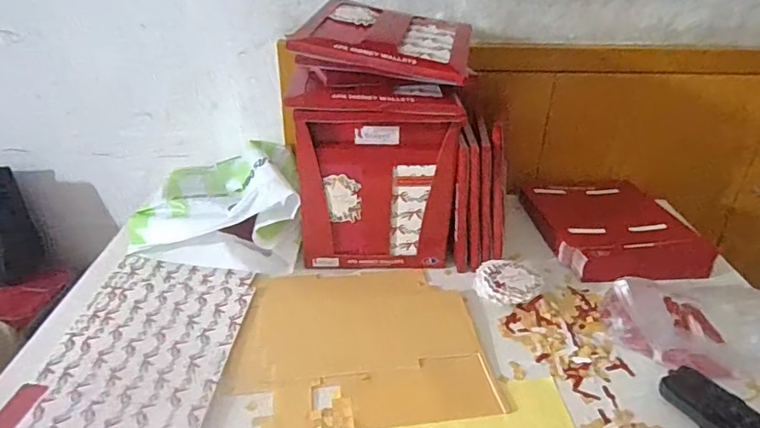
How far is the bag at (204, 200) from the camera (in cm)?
75.8
